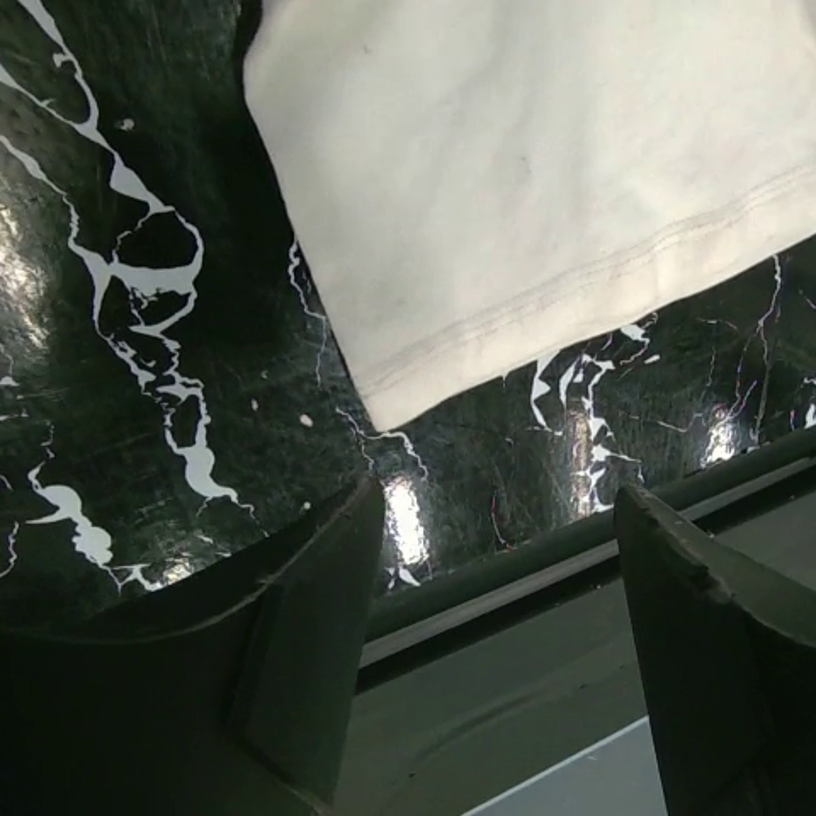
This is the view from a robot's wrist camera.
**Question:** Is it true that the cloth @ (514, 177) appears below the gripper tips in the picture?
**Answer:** no

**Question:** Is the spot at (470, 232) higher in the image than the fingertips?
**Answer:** yes

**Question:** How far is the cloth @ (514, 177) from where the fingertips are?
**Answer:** 8.7 cm

